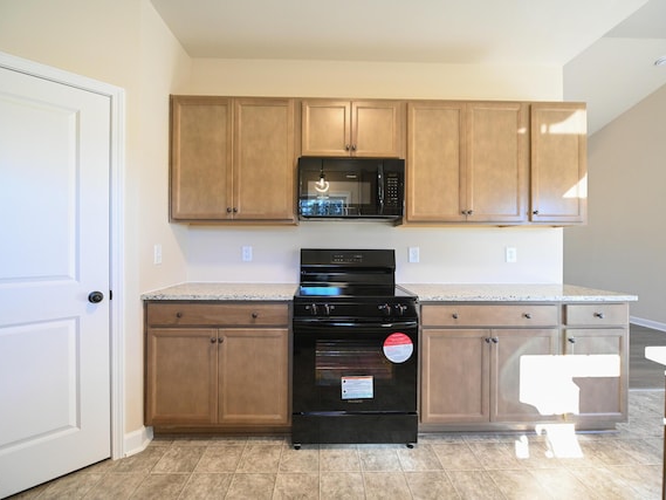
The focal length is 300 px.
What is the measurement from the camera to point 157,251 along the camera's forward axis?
2.06 meters

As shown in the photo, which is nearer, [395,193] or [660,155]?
[395,193]

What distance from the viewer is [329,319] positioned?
1886 millimetres

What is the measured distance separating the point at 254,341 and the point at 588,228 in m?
6.39

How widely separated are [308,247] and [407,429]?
4.80ft

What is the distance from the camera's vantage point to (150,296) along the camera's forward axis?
1883mm

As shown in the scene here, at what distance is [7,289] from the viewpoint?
4.92ft

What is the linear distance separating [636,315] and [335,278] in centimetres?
534

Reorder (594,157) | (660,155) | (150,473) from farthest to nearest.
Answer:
(594,157) > (660,155) > (150,473)

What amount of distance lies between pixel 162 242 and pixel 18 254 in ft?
2.35

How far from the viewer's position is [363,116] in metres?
2.22

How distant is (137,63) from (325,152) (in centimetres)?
127

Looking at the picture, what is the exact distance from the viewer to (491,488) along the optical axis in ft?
5.27

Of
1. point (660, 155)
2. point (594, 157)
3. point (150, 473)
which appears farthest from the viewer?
point (594, 157)

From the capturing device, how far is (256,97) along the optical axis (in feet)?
7.16

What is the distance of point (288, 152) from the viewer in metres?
2.20

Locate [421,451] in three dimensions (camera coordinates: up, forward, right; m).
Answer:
(-1.25, 1.89, 0.55)

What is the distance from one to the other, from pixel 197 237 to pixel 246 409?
4.55 ft

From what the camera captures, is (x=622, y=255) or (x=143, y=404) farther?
(x=622, y=255)

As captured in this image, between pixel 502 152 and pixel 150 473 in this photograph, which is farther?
pixel 502 152

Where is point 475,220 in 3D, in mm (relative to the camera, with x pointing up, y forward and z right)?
(217, 2259, 1055)

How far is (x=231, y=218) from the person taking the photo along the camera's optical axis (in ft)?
7.20

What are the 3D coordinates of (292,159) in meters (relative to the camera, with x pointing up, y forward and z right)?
(0.66, 2.21, -0.30)
